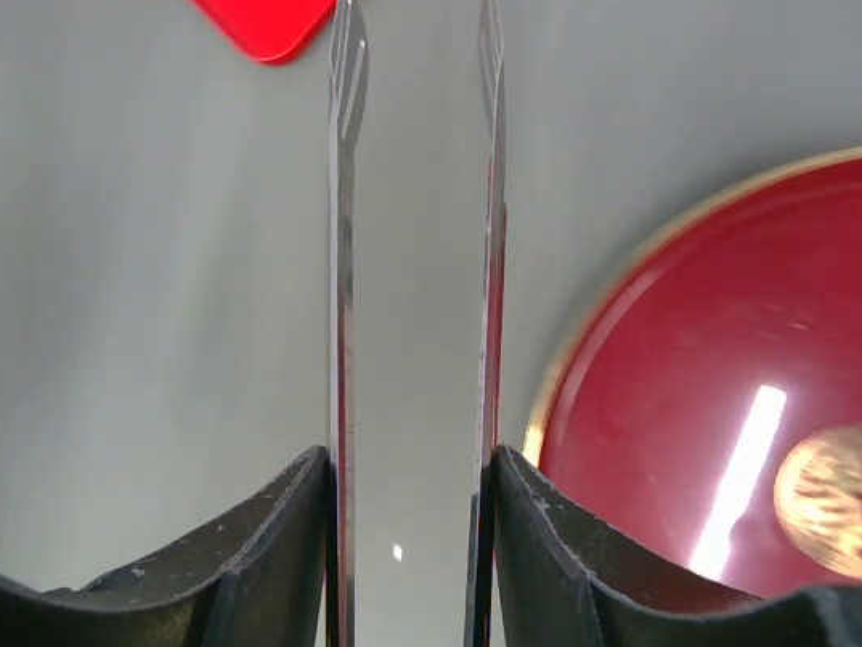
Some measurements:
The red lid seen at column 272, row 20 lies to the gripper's left.
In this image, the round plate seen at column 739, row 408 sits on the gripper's right.
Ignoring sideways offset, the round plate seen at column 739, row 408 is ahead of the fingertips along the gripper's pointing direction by 9.3 centimetres.
